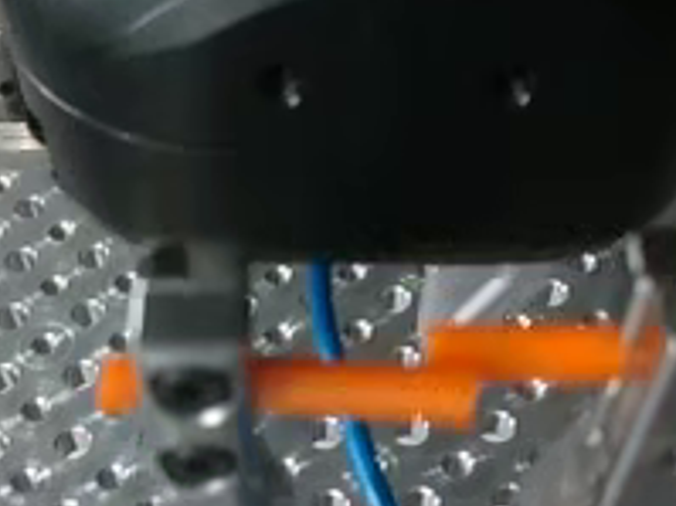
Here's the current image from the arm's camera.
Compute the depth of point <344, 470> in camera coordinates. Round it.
23cm, roughly.
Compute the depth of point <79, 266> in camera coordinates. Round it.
28cm, roughly.
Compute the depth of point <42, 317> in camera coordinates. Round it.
26cm, roughly.
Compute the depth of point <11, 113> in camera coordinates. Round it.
31cm, roughly.
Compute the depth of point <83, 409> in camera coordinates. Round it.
24cm, roughly.
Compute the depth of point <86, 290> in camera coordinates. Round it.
27cm, roughly.
